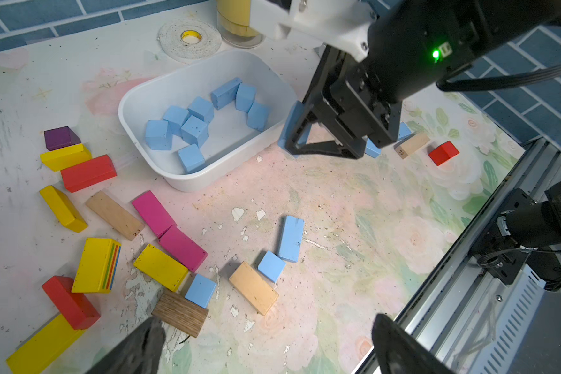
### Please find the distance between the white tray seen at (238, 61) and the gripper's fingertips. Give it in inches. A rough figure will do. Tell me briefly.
Roughly 15 inches.

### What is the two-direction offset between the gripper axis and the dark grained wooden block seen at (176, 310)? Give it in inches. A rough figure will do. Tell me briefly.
Move the gripper 4 inches left and 5 inches down.

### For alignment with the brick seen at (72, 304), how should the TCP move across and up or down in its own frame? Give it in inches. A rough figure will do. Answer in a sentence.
It's 8 inches left and 4 inches down in the gripper's frame.

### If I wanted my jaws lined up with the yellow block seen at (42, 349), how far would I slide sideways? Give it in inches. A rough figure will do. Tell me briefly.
9 inches left, approximately.

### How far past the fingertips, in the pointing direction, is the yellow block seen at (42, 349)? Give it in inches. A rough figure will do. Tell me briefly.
About 3 inches, forward only.

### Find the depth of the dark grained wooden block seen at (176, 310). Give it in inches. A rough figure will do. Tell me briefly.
Looks like 10 inches.

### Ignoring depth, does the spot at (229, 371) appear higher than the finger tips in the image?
No.

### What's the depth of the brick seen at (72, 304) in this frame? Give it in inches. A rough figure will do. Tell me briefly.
Looks like 9 inches.

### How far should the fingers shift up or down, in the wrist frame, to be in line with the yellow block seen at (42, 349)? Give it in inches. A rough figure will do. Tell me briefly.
Offset is 6 inches down.

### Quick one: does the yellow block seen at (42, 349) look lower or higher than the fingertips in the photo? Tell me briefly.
The yellow block seen at (42, 349) is lower in the photo.

